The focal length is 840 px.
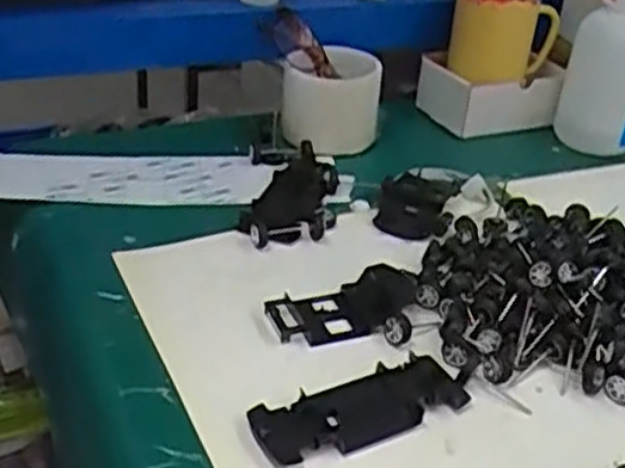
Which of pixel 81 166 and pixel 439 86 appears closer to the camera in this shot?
pixel 81 166

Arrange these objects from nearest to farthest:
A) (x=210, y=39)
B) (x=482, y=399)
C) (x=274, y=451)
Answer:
(x=274, y=451), (x=482, y=399), (x=210, y=39)

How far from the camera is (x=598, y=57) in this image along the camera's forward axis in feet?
2.56

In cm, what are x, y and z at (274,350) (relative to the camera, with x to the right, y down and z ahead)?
(-2.3, 7.1, 51.7)

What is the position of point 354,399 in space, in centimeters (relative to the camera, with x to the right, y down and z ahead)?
(2.4, 9.5, 48.6)

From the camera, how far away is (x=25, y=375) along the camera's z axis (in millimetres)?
877

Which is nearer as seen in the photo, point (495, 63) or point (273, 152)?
point (273, 152)

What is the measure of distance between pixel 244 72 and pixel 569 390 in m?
1.26

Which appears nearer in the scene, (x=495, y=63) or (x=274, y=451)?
(x=274, y=451)

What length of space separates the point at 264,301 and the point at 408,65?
0.43 m

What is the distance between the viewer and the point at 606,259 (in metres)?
0.56

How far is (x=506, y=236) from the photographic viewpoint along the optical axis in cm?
63.5

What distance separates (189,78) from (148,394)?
108.7 centimetres

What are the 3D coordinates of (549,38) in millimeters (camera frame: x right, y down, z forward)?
(237, -196, 838)

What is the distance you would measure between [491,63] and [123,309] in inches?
17.91

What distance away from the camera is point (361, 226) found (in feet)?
2.15

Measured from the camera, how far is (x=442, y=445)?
45.8cm

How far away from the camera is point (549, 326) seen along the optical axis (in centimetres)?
53.0

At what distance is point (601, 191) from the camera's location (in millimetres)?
692

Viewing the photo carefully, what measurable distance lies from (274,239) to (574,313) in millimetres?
218

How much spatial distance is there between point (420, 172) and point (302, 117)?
11.0 centimetres

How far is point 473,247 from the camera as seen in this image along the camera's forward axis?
60.8 centimetres

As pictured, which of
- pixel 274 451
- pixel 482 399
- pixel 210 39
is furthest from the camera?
pixel 210 39
